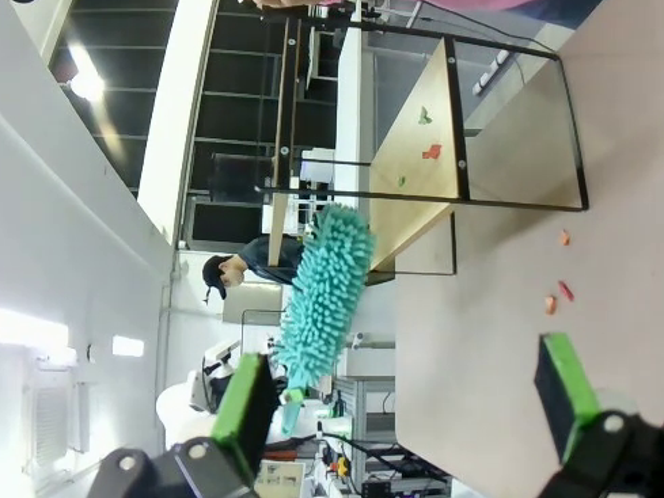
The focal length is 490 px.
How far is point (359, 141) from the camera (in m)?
2.430
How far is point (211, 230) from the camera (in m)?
5.330
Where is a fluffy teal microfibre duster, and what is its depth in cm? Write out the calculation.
Location: (338, 249)
Edge pixels: (298, 387), (350, 208)
Apparent span = √((350 - 298)² + (387 - 208)²) = 186 px
Physical span ≈ 26.6 cm
Depth = focal length × physical span / apparent span = 490 × 26.6 / 186 = 70.1 cm
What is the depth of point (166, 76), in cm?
503.1
